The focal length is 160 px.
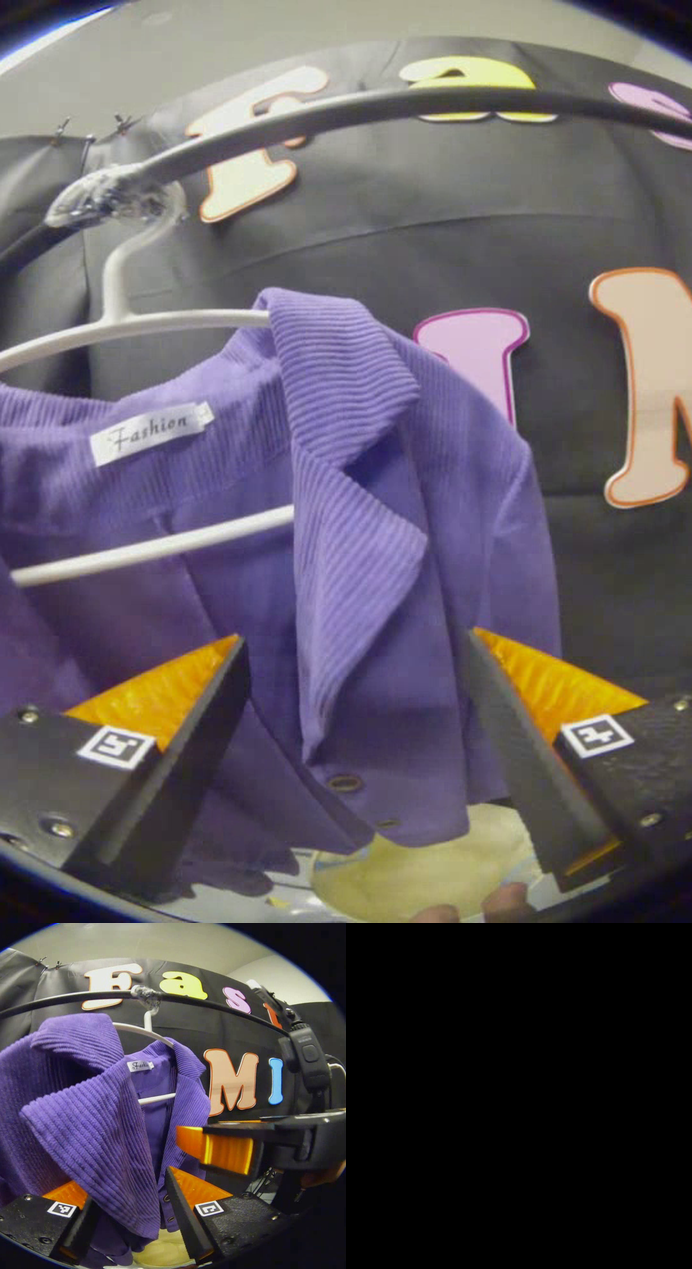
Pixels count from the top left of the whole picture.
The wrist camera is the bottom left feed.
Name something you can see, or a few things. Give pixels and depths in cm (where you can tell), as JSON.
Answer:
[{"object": "black rail", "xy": [59, 1000], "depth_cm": 12.2}, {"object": "purple ribbed corduroy jacket", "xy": [78, 1124]}]

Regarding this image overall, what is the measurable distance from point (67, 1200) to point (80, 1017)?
0.14 metres

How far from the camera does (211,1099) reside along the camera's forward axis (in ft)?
1.95

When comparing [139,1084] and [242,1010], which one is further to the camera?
[242,1010]

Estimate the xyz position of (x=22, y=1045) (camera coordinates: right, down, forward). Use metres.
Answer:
(-0.079, -0.033, 0.049)

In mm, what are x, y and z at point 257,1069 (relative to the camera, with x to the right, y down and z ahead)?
(423, -141, 662)

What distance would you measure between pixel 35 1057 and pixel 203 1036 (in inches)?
24.15

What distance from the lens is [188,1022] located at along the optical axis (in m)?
0.56

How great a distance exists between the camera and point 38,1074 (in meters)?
0.06

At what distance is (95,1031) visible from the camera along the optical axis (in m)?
0.08

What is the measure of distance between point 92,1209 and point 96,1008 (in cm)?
66.3

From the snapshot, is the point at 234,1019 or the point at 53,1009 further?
the point at 234,1019

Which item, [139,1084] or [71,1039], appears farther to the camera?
[139,1084]

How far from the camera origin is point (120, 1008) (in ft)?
1.58

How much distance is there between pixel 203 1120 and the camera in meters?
0.20

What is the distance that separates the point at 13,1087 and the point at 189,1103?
0.641 ft

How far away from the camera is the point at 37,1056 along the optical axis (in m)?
0.06

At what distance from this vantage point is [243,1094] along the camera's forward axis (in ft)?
2.13
